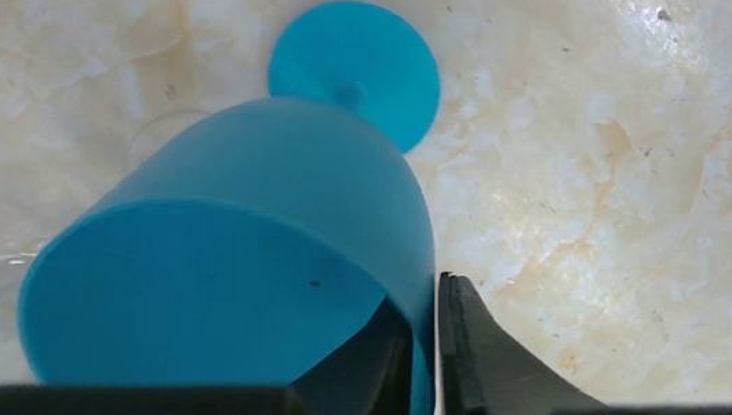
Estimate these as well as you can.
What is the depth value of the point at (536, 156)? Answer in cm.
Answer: Approximately 26.9 cm.
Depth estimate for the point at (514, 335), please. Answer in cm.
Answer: Depth: 29.4 cm.
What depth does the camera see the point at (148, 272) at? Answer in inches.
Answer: Somewhere near 6.3 in.
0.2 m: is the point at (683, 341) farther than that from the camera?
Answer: Yes
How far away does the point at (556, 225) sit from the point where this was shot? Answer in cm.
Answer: That's 27.6 cm.
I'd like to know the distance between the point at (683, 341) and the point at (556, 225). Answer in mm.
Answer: roughly 91 mm
